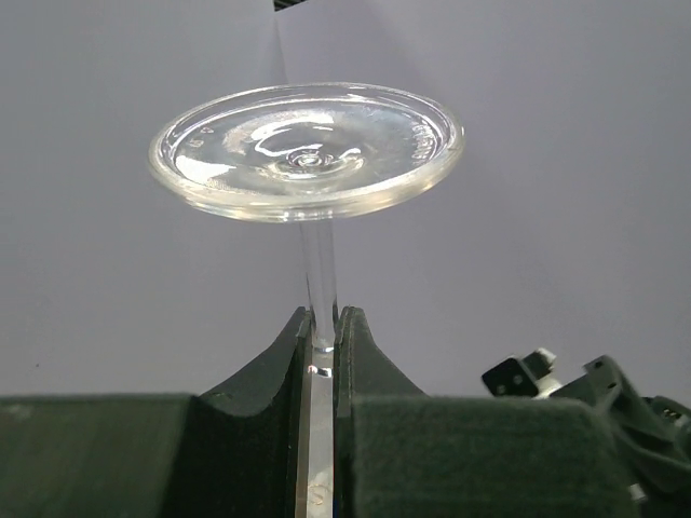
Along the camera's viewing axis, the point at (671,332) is seventy-six centimetres out.
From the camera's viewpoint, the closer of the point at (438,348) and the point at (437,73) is the point at (437,73).
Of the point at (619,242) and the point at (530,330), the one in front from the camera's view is the point at (619,242).
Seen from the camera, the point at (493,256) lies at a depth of eighty-four centimetres.
